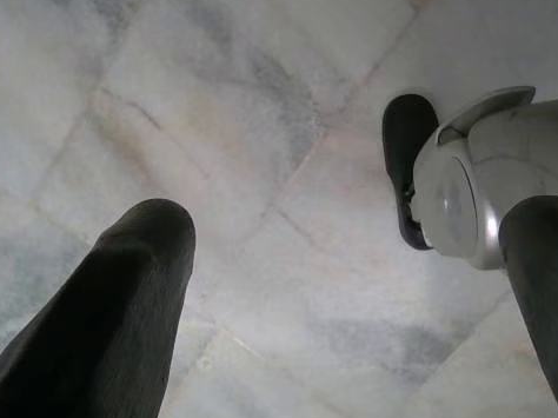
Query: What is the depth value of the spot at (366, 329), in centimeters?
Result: 63.8 centimeters.
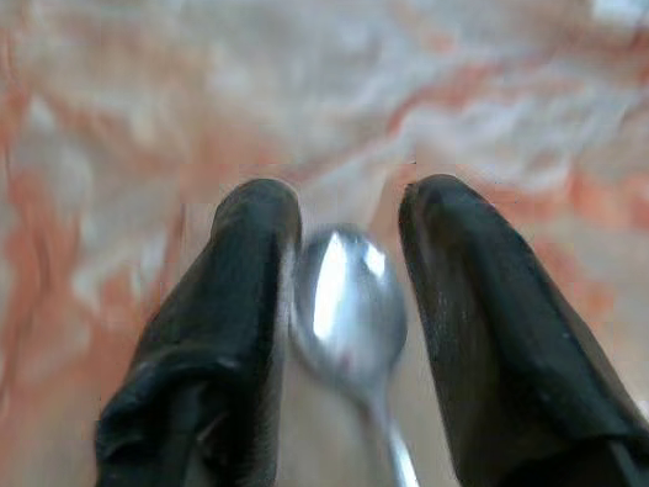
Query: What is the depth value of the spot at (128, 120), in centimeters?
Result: 27.1 centimeters.
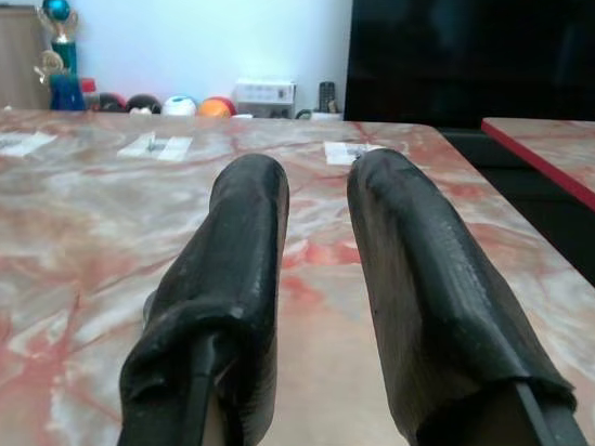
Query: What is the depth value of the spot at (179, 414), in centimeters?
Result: 6.5 centimeters.
